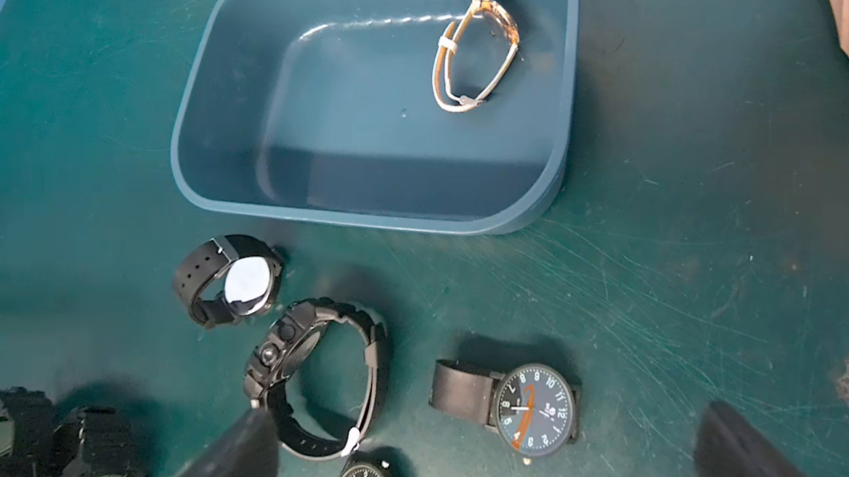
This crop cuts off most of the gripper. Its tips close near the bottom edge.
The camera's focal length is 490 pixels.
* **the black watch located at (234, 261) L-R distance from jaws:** Left: 5.6 inches
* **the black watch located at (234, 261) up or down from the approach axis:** Down
